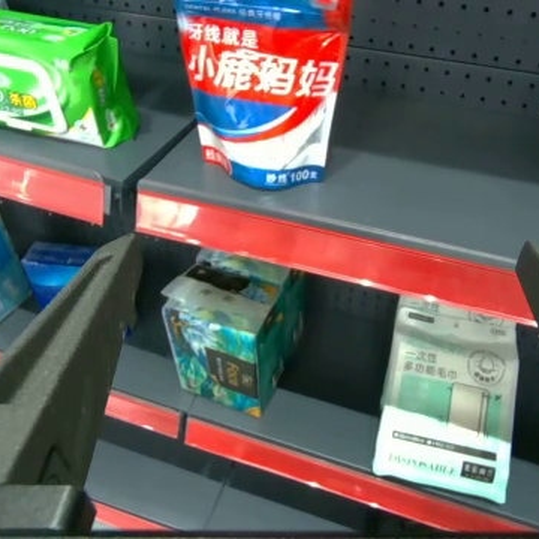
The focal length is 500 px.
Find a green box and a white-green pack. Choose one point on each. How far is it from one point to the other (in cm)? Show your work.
Green box: pixel (29, 72), depth ≈ 42.8 cm
White-green pack: pixel (443, 439), depth ≈ 63.2 cm
Gap in the image plane ≈ 57.0 cm
Depth gap = 63.2 - 42.8 = 20.4 cm
Straight-line distance = √(gap in the image plane² + depth gap²) = √(57.0² + 20.4²) = 60.5 cm
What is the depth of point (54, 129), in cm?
46.5
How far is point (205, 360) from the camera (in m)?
0.632
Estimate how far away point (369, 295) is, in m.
0.822
